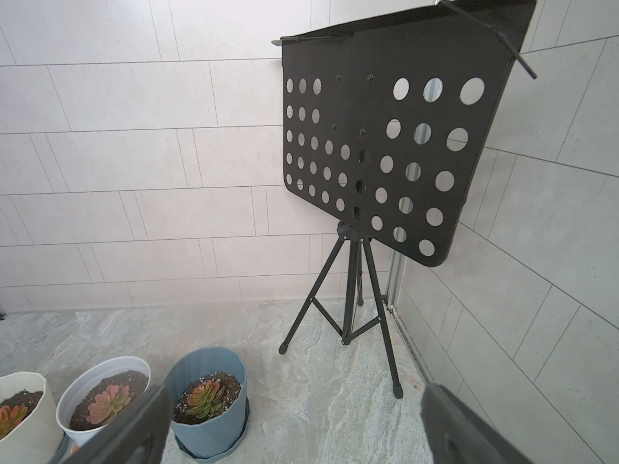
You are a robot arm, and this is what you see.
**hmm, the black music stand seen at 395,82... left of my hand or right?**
right

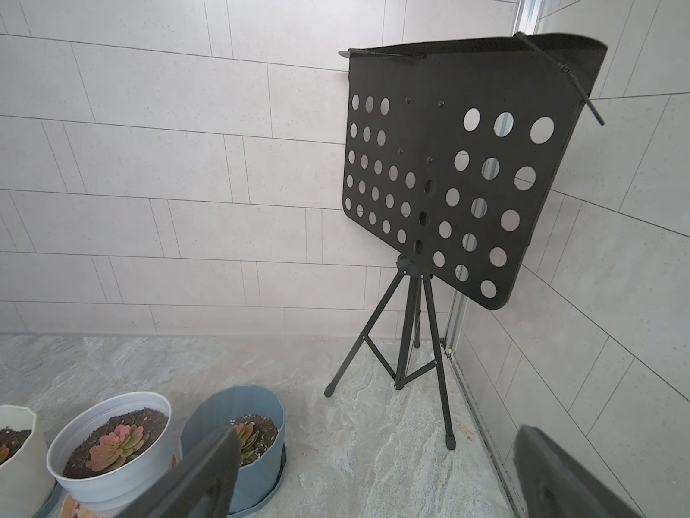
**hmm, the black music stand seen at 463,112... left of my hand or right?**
right

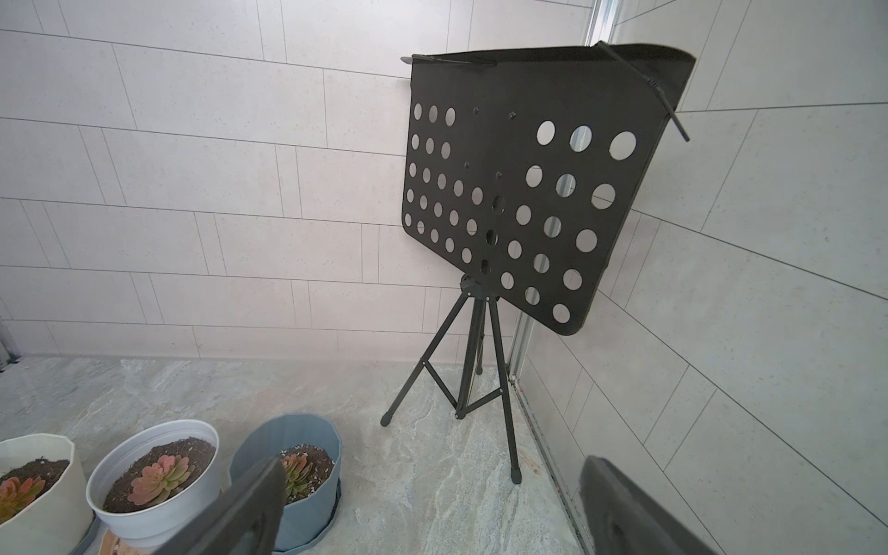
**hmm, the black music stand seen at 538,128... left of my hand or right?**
right

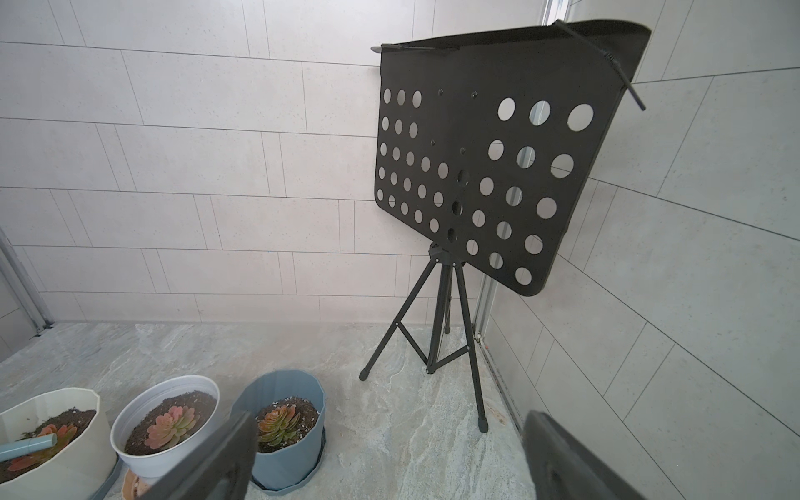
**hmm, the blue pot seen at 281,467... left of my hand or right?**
left

